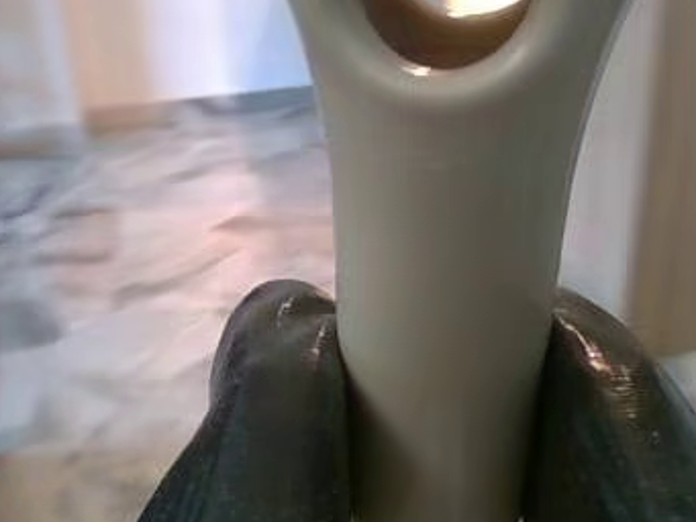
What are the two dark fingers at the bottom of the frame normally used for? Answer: gripping and holding objects
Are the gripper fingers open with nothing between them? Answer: No, they're closed on a pale, smooth object.
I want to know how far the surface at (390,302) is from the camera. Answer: around 72 millimetres
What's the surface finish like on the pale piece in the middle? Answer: smooth and plain, slightly glossy
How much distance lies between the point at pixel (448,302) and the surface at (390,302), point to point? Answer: around 5 millimetres
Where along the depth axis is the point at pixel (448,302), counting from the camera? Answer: around 69 millimetres
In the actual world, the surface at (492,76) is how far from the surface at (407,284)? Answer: around 19 millimetres
